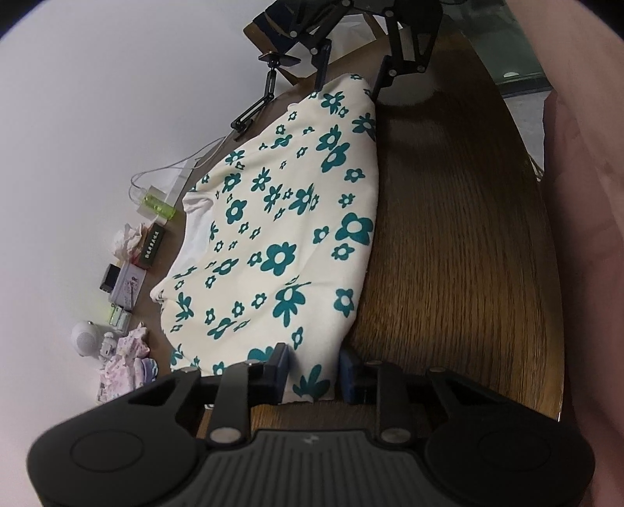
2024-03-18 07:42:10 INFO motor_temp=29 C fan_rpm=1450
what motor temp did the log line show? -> the log line showed a motor temp of 29 C.
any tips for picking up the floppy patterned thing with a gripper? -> pinch it by an edge or corner and lift slowly so it doesn't bunch up or slip.
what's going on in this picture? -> two black grippers are at opposite ends of a cream flower-print cloth on a dark wooden table, with some small clutter along the white wall.
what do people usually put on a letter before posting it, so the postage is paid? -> a stamp
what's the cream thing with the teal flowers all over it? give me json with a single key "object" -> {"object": "piece of fabric"}
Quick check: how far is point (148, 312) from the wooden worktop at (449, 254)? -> ~50.0 cm
